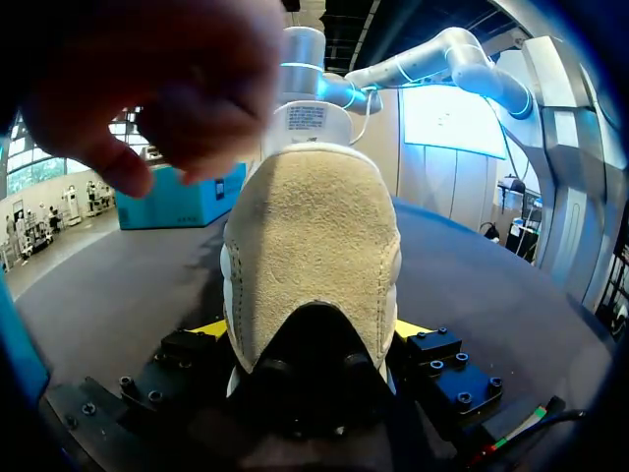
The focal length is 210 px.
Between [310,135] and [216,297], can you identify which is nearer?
[310,135]

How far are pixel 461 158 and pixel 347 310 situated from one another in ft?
8.953

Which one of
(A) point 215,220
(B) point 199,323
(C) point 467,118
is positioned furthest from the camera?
(C) point 467,118

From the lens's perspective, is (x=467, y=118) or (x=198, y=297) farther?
(x=467, y=118)

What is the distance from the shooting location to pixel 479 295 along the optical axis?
0.562 ft

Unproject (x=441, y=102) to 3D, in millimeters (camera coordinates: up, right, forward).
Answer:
(1309, 1224, 1352)

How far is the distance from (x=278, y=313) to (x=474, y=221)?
9.885ft

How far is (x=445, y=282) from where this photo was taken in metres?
0.205

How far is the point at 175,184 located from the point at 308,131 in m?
0.355

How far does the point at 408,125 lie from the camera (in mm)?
1666

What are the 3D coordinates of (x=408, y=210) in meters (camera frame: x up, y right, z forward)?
(0.095, 0.301, 0.598)

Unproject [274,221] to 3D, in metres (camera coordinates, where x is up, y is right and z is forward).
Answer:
(0.006, -0.012, 0.066)

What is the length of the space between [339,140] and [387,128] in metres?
2.171

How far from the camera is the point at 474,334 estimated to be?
0.400ft

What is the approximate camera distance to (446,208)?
2126 mm

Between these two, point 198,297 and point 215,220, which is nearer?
point 198,297

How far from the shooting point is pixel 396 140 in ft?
6.198

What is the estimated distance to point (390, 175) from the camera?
6.682 feet

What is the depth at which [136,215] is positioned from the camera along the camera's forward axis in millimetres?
378

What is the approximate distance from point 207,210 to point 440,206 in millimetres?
2477

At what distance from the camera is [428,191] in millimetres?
2063

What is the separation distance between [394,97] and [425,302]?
2337mm

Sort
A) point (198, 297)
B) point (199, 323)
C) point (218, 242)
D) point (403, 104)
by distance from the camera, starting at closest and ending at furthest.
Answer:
point (199, 323) < point (198, 297) < point (218, 242) < point (403, 104)
